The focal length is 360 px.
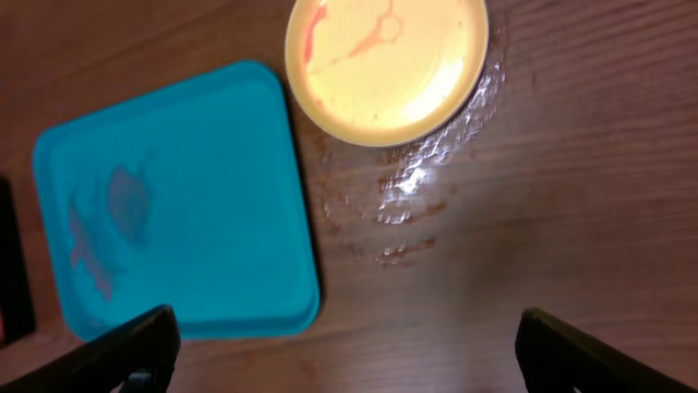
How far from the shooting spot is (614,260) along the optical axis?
298 mm

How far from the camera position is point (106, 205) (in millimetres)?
483

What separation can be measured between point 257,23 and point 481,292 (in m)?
0.37

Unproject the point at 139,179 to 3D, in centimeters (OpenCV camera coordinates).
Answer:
(-27.1, -2.0, 46.1)

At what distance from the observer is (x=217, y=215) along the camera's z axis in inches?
16.71

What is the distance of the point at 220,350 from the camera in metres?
0.44

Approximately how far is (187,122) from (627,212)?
1.514 ft

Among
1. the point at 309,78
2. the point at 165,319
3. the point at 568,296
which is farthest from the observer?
the point at 309,78

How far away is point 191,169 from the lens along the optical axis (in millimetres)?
432

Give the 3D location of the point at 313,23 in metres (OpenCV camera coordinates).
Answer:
(-0.032, -0.171, 0.352)

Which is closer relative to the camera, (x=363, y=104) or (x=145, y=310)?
(x=363, y=104)

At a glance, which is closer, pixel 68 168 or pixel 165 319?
pixel 165 319

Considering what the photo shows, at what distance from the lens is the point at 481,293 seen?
0.34m

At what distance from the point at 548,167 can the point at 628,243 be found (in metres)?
0.09

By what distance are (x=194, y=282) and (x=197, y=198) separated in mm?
106

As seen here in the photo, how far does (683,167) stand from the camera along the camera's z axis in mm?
279

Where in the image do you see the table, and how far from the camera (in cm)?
[349, 349], 38.4 cm

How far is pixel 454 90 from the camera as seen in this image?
0.32 m
